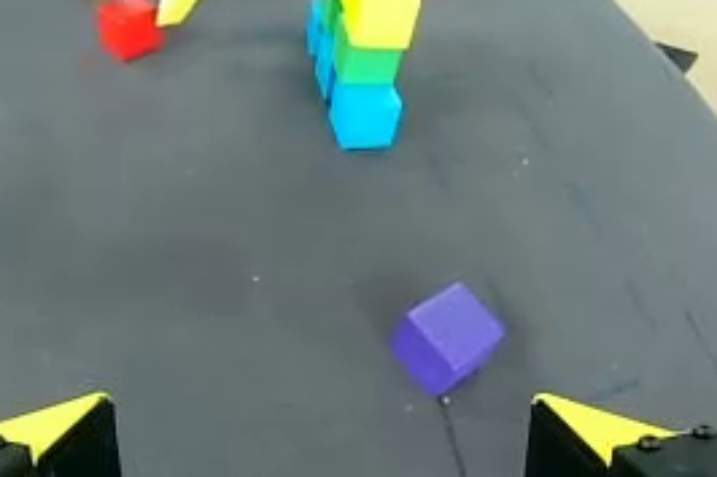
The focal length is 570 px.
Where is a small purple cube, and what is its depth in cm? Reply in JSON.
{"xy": [448, 332], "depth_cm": 21.1}
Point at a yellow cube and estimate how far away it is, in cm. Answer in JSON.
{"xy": [384, 9], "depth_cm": 26.8}
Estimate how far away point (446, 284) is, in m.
0.26
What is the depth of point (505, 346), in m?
0.24
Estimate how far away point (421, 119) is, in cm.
34.1
